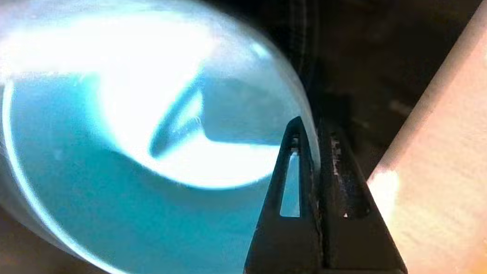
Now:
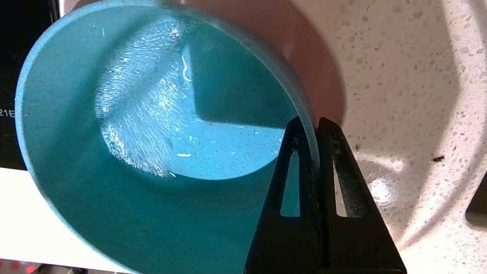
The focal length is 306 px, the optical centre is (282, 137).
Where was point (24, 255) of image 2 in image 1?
out of view
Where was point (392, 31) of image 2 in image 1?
out of view
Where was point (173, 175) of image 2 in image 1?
out of view
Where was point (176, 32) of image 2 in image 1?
out of view
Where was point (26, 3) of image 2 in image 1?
out of view
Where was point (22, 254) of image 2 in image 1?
out of view
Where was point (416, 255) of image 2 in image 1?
out of view
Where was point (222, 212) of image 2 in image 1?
out of view
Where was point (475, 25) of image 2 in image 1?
out of view
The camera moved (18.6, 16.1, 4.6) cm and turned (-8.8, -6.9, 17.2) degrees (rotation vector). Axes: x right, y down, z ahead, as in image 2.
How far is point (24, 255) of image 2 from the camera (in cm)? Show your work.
In image 1: out of view, so can't triangulate
Depth ≈ 25.6 cm
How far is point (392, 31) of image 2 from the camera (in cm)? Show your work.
In image 1: out of view, so can't triangulate
Depth ≈ 17.8 cm
